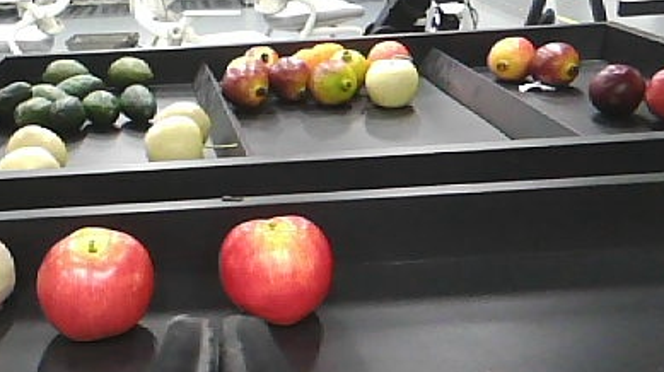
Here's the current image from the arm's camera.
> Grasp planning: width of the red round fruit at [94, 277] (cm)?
9.7 centimetres.
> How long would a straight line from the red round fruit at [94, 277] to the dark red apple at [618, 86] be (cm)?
87.7 centimetres.
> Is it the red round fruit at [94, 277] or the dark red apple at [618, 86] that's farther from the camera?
The dark red apple.
